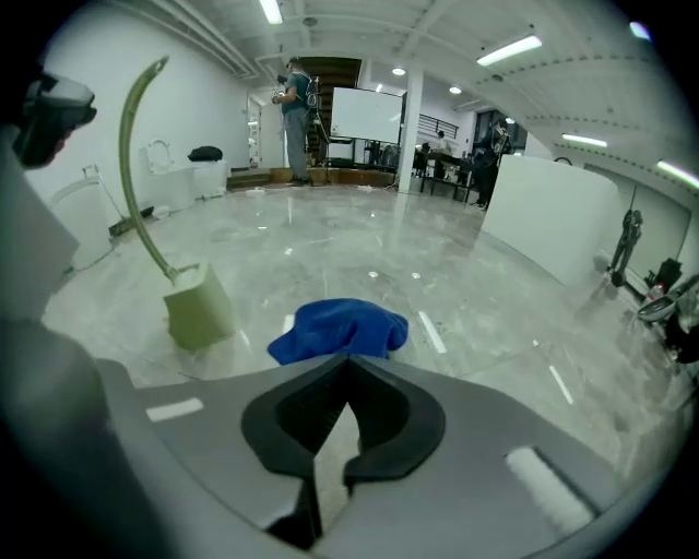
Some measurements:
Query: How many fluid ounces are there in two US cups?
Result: Two US cups hold 16 US fluid ounces.
Query: Can you tell if the spot at pixel (345, 281) is closer to the camera than the spot at pixel (205, 228)?
Result: Yes
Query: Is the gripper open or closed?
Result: The gripper looks closed, with the tips of its black jaws meeting.
Query: How far do you reckon the spot at (200, 308) is from the spot at pixel (364, 122)? Write numbers in words.
Result: Ten feet
Query: Hey, which is nearer the camera, the spot at pixel (261, 264) or the spot at (200, 308)?
Result: The spot at (200, 308)
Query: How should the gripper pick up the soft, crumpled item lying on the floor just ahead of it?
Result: Pinch a raised fold of the cloth between the jaws and lift it slowly so it doesn't slip out.
Query: How far away from the viewer does the spot at pixel (364, 122) sit? Write numbers in words.
Result: Seven feet
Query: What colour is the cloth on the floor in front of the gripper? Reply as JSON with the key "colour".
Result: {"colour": "blue"}
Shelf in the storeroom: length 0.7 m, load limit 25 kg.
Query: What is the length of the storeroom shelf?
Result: The storeroom shelf is 0.7 m long.
